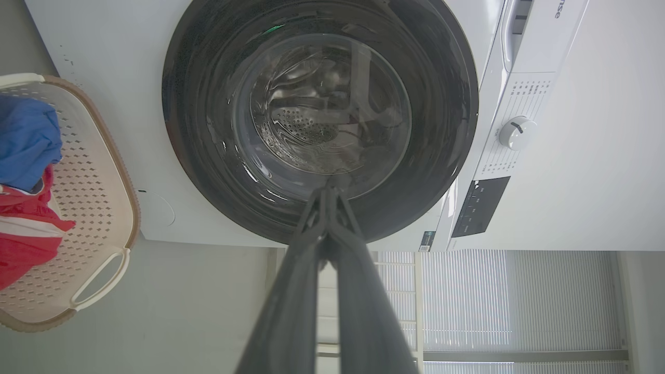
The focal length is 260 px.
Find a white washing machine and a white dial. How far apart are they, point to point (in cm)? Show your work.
White washing machine: at (264, 97), depth: about 47.0 cm
White dial: at (518, 130), depth: about 43.0 cm
Gap across the image: about 45.2 cm
Depth gap = 47.0 - 43.0 = 4.0 cm
Total distance = sqrt(gap across the image^2 + depth gap^2) = sqrt(45.2^2 + 4.0^2) = 45.4 cm
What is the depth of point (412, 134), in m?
0.43
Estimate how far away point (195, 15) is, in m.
0.33
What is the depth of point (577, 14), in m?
0.34
